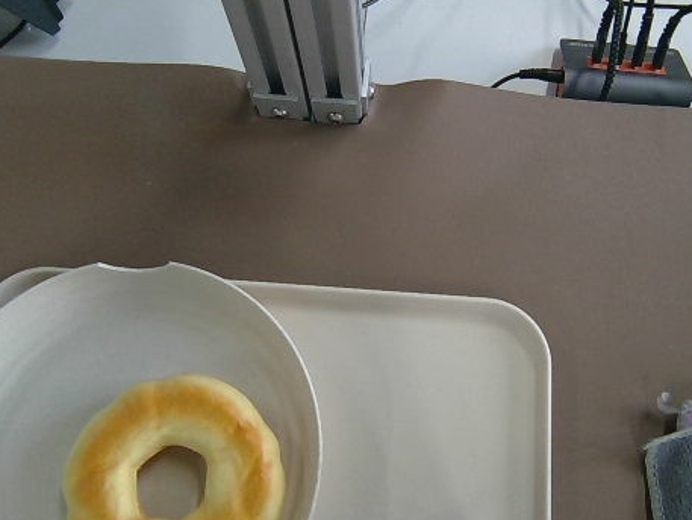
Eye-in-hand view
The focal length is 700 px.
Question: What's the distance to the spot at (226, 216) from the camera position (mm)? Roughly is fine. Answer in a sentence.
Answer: I'd estimate 408 mm.

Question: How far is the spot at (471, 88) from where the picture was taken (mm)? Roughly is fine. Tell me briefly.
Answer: About 422 mm from the camera.

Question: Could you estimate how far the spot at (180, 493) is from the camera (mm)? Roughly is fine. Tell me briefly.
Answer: 354 mm.

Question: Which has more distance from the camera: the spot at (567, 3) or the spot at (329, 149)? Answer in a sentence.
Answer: The spot at (567, 3) is deeper.

